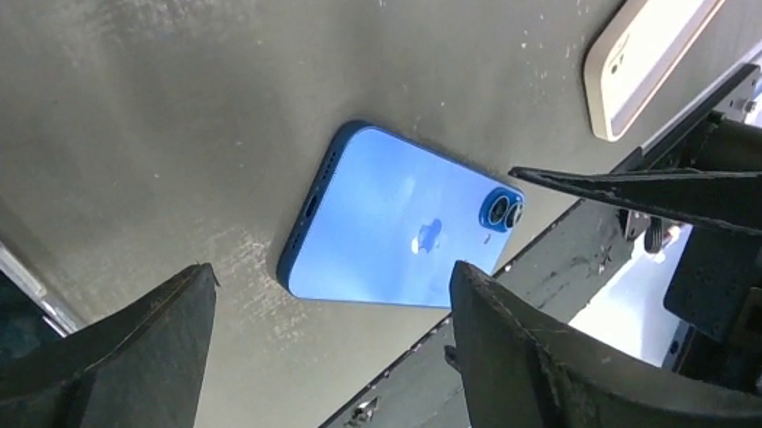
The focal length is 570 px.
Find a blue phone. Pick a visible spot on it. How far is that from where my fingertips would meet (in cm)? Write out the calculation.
Where the fingertips would meet: at (330, 278), depth ~ 14.9 cm
Blue phone: at (392, 211), depth ~ 23.1 cm
Ahead = object depth - fingertip depth = 23.1 - 14.9 = 8.2 cm
Right of the fingertips ~ 2.6 cm
Down from the fingertips ~ -1.7 cm
Straight-line distance = sqrt(ahead**2 + right**2 + down**2) = sqrt(8.2**2 + 2.6**2 + (-1.7)**2) = 8.8 cm
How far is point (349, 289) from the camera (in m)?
0.23
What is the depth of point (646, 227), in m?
0.45
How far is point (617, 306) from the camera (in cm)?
50.3
